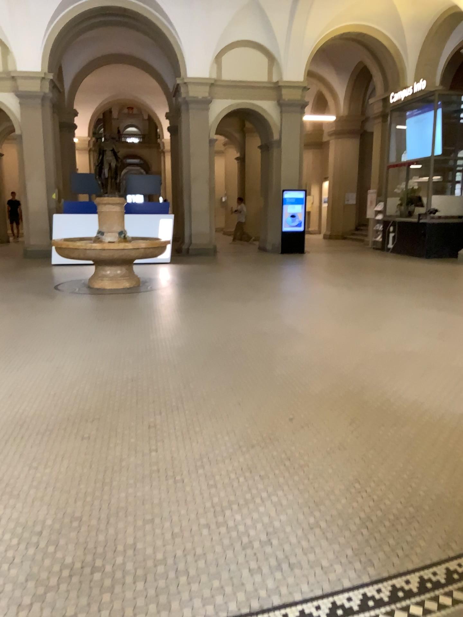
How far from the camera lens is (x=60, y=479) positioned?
8.55 feet

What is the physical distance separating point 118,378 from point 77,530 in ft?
6.45

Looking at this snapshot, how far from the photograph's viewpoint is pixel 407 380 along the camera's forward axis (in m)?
4.07

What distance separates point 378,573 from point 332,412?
155 cm

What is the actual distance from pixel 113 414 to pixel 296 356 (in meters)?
1.88

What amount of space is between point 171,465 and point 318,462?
2.60 feet

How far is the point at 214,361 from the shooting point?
4551mm

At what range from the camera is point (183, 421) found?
10.9 ft

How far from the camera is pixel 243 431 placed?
125 inches

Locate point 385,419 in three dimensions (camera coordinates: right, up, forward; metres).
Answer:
(0.99, -0.73, 3.34)

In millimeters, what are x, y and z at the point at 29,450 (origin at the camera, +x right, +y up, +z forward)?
(-1147, -812, 2902)

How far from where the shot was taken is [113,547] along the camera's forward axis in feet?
6.90

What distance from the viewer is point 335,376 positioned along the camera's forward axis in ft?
13.7

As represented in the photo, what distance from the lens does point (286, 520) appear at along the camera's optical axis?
7.49 ft

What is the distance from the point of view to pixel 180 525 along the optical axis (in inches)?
88.6

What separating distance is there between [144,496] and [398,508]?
1186mm

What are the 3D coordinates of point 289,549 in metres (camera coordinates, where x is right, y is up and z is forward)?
(0.23, -0.99, 2.09)
